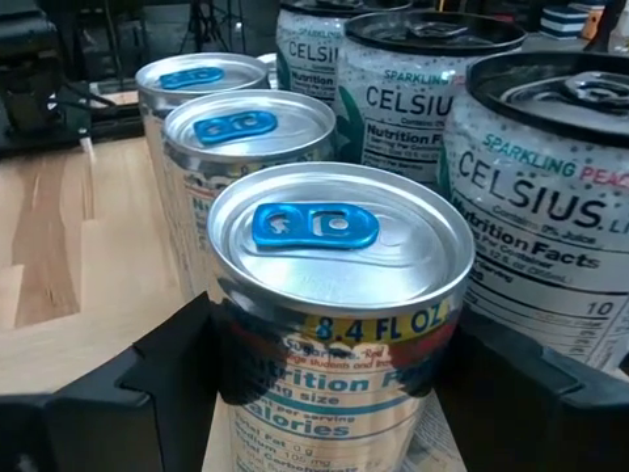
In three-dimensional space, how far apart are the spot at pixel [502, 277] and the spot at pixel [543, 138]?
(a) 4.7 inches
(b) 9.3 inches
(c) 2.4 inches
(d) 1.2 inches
d

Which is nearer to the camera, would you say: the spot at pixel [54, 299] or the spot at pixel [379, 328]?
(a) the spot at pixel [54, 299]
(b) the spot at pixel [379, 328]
b

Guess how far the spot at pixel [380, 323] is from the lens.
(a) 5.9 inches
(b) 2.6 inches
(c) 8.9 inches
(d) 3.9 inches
b

